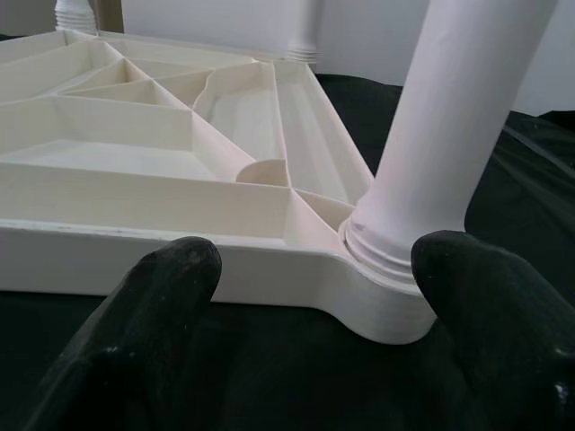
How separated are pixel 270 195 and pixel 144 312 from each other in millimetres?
108

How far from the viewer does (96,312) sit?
0.209 feet

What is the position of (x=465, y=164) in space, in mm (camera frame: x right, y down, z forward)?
(55, -14, 113)

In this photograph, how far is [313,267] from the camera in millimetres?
137

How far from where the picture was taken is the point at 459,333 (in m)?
0.078

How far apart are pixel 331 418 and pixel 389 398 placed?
0.022m

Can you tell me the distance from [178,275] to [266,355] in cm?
7.1

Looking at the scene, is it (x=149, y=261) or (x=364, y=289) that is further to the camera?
(x=364, y=289)

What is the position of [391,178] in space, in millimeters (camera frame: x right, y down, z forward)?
(35, -10, 123)

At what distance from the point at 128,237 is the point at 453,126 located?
10.8 centimetres

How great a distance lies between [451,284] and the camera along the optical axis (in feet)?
0.268

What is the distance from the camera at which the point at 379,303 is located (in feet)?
0.422

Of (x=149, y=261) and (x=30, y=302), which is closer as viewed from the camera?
(x=149, y=261)

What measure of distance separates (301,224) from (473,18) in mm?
96

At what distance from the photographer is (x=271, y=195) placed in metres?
0.166

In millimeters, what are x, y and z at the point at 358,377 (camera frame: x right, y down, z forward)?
(25, 59, 128)

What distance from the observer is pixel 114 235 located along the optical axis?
12.0 cm

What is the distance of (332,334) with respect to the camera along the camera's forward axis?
14.3 centimetres

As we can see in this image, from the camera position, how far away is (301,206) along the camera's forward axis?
16.1cm

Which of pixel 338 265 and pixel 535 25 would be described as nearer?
pixel 535 25

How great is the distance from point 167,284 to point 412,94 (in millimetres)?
91
